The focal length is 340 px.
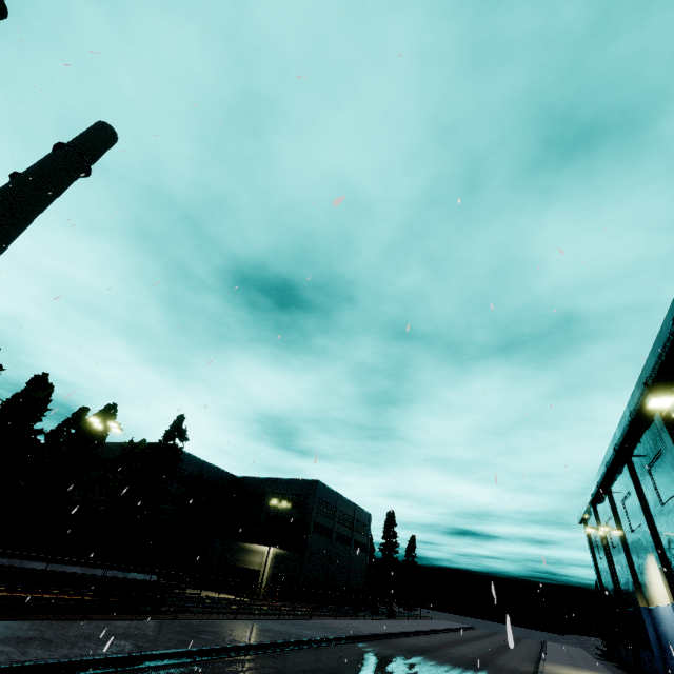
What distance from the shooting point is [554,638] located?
6731cm

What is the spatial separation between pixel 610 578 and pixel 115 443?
222ft

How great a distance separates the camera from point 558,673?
78.3ft

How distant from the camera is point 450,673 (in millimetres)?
18812

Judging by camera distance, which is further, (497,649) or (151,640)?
(497,649)

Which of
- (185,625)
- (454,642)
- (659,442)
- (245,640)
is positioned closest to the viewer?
(245,640)

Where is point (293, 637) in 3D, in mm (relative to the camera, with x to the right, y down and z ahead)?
(-2499, 17189, 19266)

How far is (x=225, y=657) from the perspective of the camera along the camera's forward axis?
13.8 meters

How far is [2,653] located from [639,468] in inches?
1435

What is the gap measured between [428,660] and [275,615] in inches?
482

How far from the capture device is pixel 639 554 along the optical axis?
28797mm

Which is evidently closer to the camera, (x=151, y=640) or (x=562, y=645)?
(x=151, y=640)

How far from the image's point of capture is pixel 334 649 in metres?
19.7

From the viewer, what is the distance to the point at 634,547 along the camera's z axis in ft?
98.0

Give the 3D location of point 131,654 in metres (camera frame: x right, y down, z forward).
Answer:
(-6.73, 10.37, 11.01)

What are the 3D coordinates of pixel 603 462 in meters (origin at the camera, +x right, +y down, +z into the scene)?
(24.98, 11.77, 31.53)

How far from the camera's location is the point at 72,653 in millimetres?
10195

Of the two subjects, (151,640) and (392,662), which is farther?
(392,662)

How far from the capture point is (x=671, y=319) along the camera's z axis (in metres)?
16.2

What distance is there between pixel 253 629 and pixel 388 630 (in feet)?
60.9

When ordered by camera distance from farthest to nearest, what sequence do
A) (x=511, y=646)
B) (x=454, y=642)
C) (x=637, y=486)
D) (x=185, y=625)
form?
1. (x=454, y=642)
2. (x=637, y=486)
3. (x=185, y=625)
4. (x=511, y=646)

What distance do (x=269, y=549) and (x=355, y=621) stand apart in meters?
11.8

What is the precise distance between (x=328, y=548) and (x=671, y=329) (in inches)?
2075
